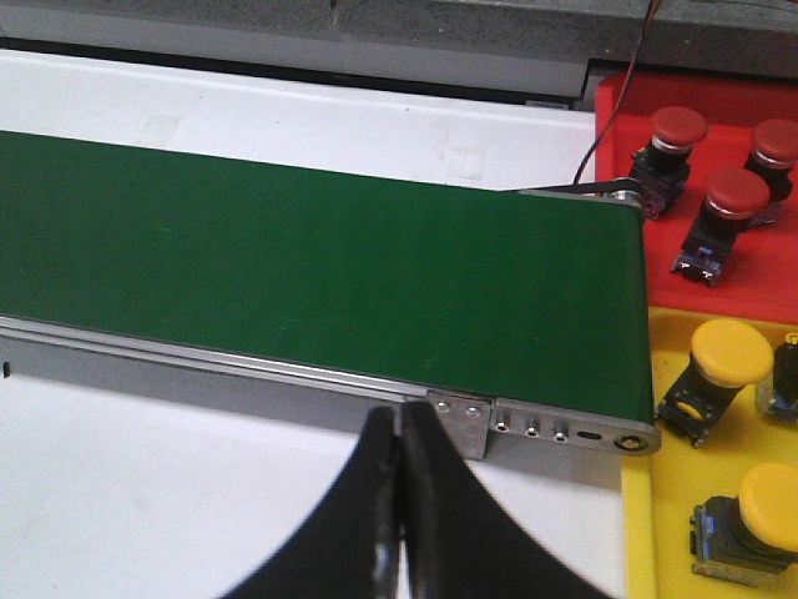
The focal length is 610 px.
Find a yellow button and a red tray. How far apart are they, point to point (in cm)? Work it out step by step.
Yellow button: at (768, 487), depth ≈ 26.6 cm
Red tray: at (757, 286), depth ≈ 42.8 cm
Gap in the image plane ≈ 12.4 cm
Depth gap = 42.8 - 26.6 = 16.2 cm
Straight-line distance = sqrt(gap in the image plane^2 + depth gap^2) = sqrt(12.4^2 + 16.2^2) = 20.4 cm
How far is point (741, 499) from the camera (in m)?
0.269
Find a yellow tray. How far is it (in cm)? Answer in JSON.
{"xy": [666, 483], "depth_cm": 34.5}
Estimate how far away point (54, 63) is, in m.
0.634
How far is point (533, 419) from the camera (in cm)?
30.3
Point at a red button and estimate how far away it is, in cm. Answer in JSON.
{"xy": [680, 125], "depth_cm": 41.9}
